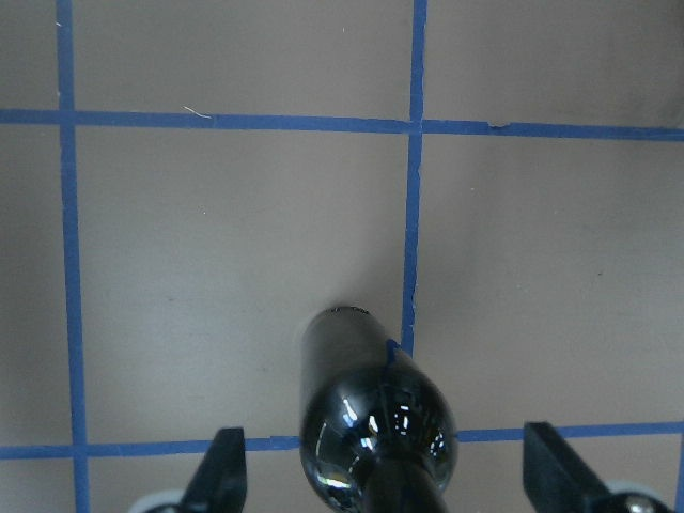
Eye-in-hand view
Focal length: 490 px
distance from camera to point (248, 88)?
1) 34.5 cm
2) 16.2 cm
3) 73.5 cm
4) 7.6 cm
1
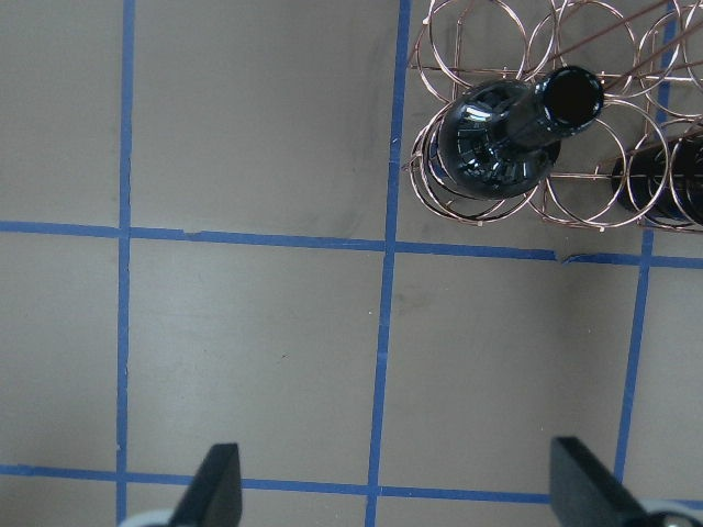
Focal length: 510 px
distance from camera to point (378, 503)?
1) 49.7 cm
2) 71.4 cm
1
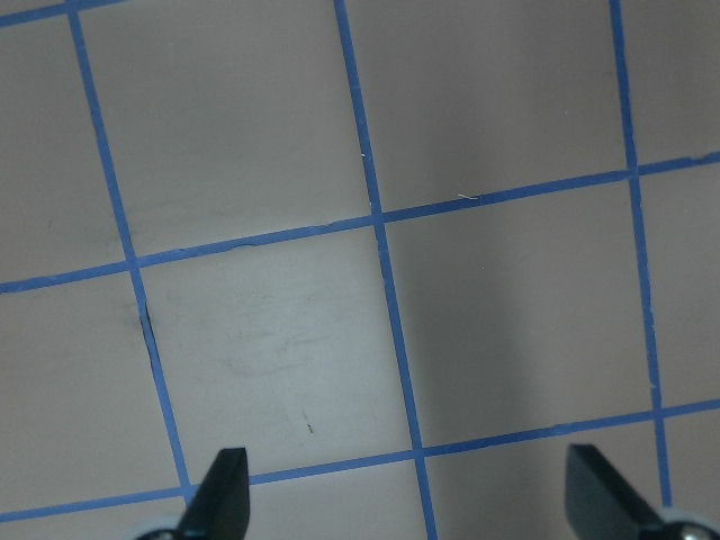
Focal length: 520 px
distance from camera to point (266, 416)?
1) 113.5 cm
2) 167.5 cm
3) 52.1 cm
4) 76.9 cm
3
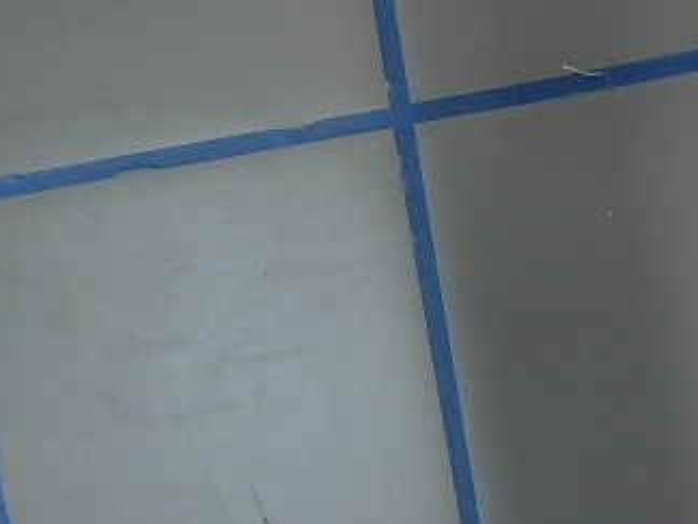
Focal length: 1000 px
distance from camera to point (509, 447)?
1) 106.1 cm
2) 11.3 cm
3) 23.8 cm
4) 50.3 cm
4
